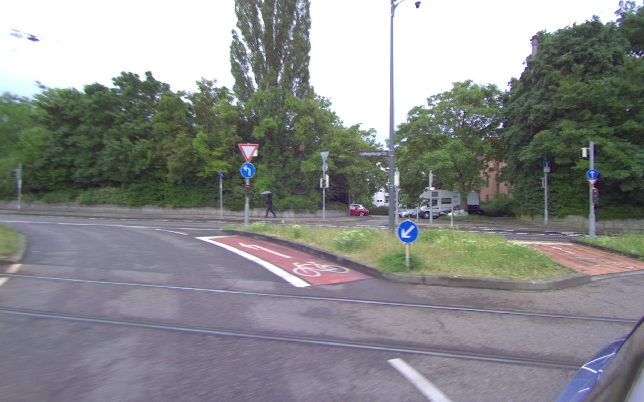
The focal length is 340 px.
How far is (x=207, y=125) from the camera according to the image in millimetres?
26442

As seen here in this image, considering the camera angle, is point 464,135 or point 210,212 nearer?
point 210,212

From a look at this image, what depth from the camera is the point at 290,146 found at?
26.1m

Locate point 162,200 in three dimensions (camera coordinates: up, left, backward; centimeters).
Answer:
(7, 1177, -2496)

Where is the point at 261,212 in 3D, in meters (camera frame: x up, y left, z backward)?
(-0.75, 4.32, -24.14)

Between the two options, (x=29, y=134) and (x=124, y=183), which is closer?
(x=124, y=183)

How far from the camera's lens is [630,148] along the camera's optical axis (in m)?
17.6

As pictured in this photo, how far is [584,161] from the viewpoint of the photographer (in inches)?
731

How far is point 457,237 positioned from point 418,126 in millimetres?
21411

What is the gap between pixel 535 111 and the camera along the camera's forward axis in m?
21.3

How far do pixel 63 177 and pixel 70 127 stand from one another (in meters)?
3.71

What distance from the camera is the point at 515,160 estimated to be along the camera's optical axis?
926 inches

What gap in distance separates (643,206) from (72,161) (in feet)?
130

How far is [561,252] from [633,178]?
1352 cm

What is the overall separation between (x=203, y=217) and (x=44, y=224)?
8.56 meters

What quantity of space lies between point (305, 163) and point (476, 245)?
17.4 meters

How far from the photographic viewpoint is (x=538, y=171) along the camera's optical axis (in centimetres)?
2354

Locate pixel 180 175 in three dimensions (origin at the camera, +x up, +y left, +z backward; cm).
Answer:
(171, 978, -2345)

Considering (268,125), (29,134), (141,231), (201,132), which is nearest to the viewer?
(141,231)

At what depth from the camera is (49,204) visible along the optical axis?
26.1 meters

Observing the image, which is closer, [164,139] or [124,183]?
[164,139]

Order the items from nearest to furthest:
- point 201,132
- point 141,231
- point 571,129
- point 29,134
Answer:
point 141,231
point 571,129
point 201,132
point 29,134

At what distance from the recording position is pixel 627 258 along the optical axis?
8.27 m
